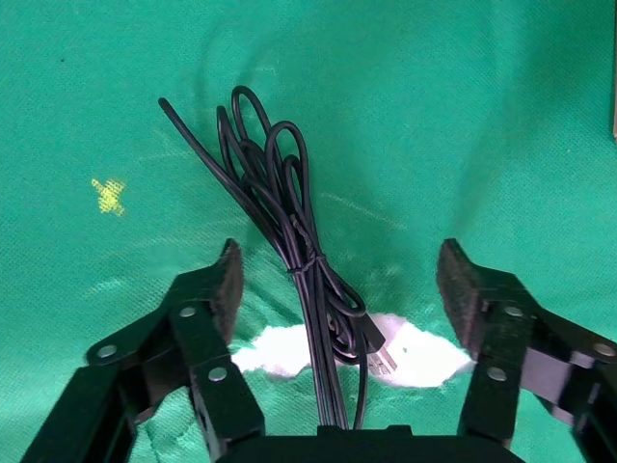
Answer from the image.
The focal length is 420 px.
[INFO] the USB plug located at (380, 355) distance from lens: 7 in
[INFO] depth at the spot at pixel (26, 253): 7 in
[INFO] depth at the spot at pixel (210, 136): 7 in
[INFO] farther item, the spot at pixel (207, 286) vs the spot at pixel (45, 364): the spot at pixel (45, 364)
